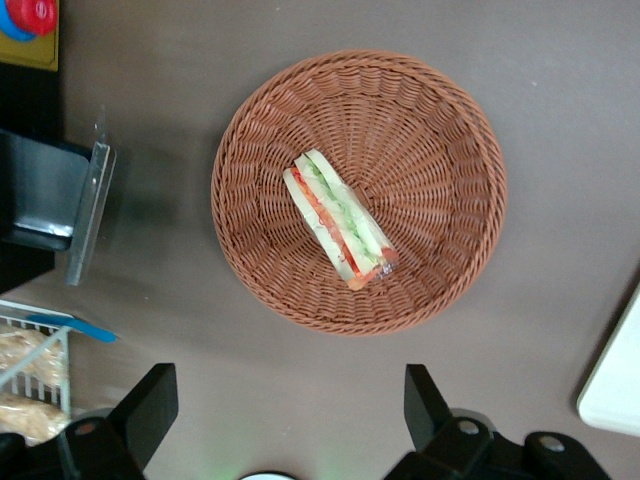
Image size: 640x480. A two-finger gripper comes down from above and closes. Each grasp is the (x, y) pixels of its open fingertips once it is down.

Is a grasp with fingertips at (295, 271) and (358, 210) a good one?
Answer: No

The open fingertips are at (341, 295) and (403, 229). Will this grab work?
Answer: Yes

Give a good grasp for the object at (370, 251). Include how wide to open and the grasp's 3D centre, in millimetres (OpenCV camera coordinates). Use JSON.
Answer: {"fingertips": [[319, 273], [388, 213]], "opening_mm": 86, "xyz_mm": [28, -1, 353]}

